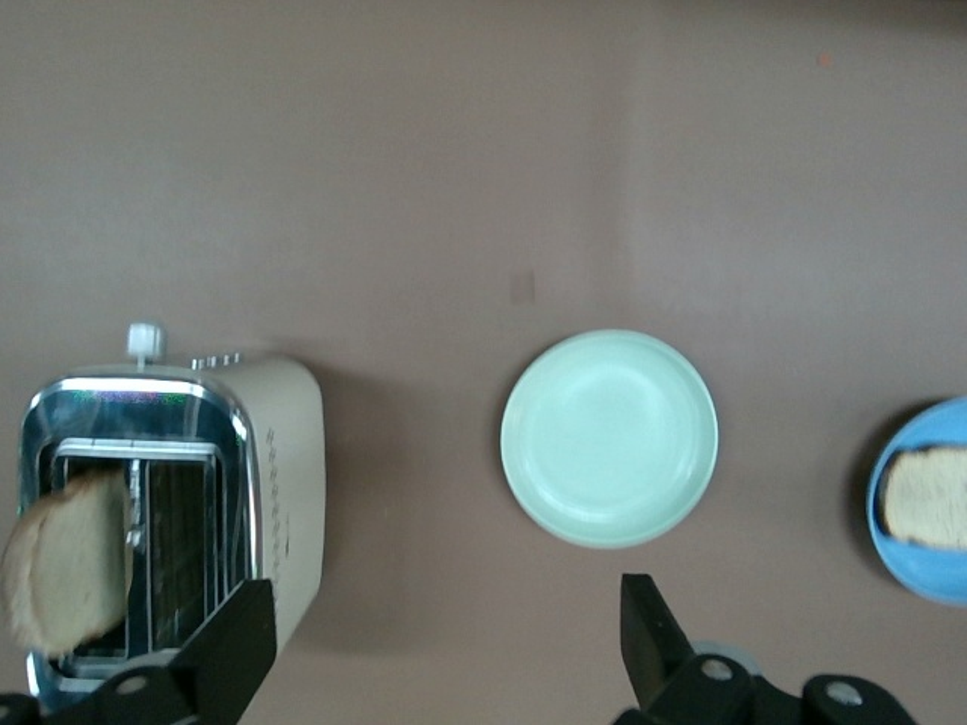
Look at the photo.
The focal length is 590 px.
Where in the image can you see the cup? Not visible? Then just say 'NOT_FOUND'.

NOT_FOUND

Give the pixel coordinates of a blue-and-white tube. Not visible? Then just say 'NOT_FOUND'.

NOT_FOUND

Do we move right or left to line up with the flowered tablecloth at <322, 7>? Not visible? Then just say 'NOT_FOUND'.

NOT_FOUND

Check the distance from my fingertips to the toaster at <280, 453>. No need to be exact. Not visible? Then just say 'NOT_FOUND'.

roughly 290 mm

